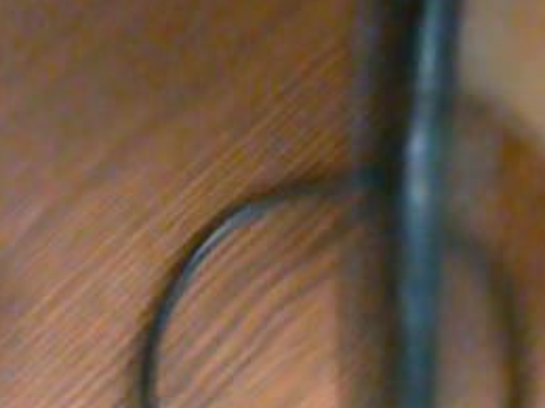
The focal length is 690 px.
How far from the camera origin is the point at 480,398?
24.0 centimetres

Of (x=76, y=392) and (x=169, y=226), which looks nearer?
(x=76, y=392)

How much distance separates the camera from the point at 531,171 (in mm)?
272

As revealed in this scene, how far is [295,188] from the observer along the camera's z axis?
27.1cm

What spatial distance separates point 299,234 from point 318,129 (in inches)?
1.79

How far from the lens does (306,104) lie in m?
0.284

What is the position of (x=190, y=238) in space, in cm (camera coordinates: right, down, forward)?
(-3.0, 1.3, 26.4)

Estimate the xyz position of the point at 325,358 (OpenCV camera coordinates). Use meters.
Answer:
(0.020, 0.057, 0.247)

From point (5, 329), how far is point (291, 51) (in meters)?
0.153

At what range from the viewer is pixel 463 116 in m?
0.281

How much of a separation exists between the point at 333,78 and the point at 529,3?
0.275 ft

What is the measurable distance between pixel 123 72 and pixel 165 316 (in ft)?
0.334

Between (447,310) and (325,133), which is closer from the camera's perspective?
(447,310)

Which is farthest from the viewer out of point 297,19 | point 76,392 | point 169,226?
point 297,19

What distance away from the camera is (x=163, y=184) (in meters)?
0.272

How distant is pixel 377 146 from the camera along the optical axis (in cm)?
27.7

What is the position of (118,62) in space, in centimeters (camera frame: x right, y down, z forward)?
(-5.9, -5.6, 29.1)

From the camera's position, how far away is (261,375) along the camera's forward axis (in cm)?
24.5

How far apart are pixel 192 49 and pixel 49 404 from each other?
148mm

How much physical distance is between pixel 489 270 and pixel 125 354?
5.48 inches

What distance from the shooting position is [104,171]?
0.900 feet

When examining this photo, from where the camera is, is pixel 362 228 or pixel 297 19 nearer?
pixel 362 228

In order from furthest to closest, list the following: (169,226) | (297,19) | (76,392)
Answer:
(297,19) > (169,226) > (76,392)
